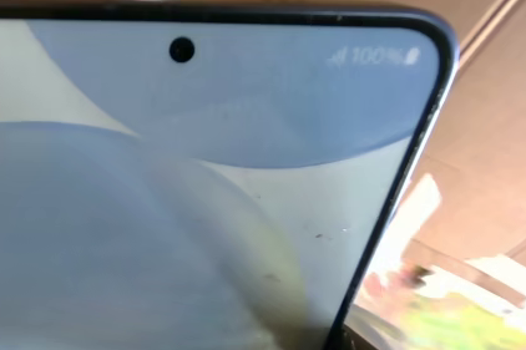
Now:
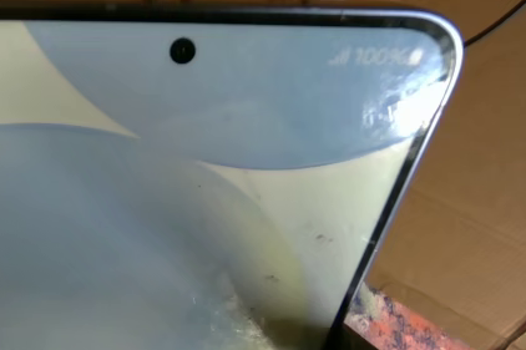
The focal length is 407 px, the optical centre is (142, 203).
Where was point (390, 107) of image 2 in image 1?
moved
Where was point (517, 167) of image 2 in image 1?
hidden
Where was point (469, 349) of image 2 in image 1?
hidden
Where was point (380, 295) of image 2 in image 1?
hidden
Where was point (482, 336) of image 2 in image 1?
hidden
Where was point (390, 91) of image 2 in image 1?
moved
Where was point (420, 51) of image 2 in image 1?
moved
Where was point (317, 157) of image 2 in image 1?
moved
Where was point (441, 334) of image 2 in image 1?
hidden
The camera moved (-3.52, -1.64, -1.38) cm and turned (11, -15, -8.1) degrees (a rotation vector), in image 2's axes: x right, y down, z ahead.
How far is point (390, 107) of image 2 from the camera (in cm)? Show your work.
Same point in image 1: it moved, so can't triangulate
Estimated depth: about 5.8 cm
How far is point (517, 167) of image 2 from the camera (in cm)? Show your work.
Same point in image 1: hidden, so can't triangulate
Estimated depth: about 63.1 cm
